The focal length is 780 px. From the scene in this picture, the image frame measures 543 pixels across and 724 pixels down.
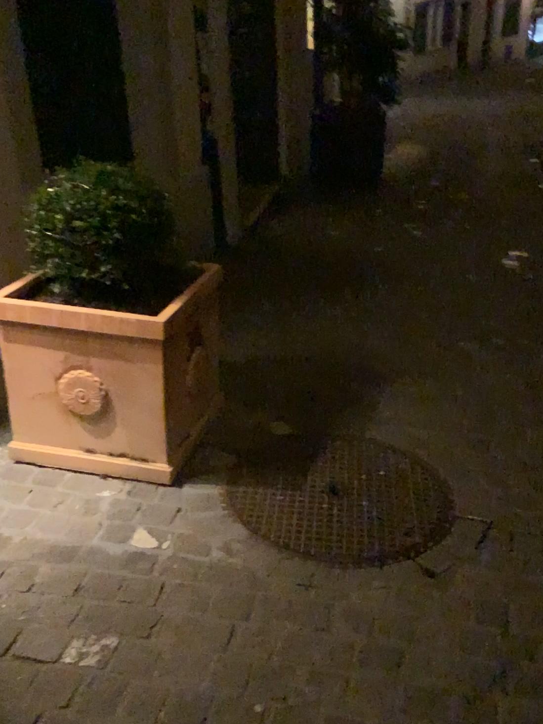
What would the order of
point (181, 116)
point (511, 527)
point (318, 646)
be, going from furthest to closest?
1. point (181, 116)
2. point (511, 527)
3. point (318, 646)

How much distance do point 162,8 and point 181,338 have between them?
2.32 metres

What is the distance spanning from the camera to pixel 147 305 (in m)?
2.28

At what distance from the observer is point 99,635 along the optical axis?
1.84m

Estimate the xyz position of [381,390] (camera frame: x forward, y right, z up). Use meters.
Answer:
(3.08, 0.43, -0.11)

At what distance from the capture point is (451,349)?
3458mm

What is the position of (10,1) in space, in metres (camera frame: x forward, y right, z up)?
(2.75, -0.90, 1.24)

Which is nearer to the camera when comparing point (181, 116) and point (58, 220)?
point (58, 220)

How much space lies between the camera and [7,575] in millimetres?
2043

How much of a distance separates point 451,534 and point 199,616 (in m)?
0.78

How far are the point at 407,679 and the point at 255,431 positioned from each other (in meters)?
1.21

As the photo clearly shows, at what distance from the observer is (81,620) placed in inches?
74.1

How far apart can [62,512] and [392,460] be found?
3.50ft

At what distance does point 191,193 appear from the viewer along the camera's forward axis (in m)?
4.37

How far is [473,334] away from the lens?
143 inches

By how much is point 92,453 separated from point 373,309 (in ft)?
6.37

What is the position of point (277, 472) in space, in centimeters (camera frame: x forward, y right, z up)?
(255, 2, -36)

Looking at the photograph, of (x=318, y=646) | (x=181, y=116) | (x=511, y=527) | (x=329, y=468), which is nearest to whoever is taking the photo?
(x=318, y=646)

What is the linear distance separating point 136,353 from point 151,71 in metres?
2.28

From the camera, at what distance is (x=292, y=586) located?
79.6 inches

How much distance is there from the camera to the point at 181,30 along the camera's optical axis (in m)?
4.08

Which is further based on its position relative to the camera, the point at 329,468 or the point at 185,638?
the point at 329,468
